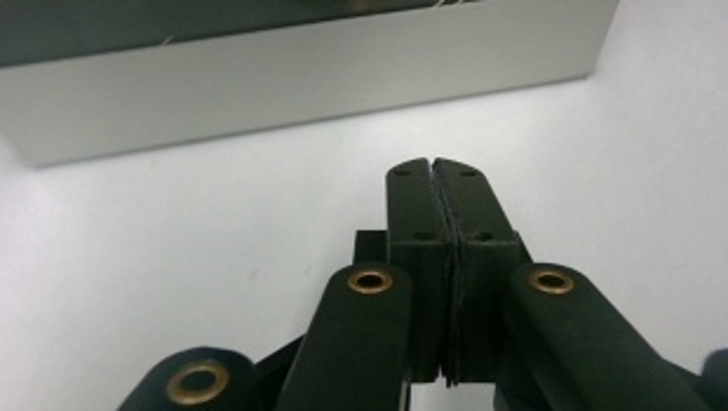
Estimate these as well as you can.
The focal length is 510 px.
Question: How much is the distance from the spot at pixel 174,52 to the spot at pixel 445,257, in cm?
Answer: about 8.2 centimeters

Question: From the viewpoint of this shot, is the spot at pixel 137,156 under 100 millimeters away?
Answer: nope

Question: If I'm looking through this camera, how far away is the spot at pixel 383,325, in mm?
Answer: about 67 millimeters

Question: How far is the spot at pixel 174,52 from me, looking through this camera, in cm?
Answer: about 12.2 centimeters

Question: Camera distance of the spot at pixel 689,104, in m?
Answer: about 0.150 meters

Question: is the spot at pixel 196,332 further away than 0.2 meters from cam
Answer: nope

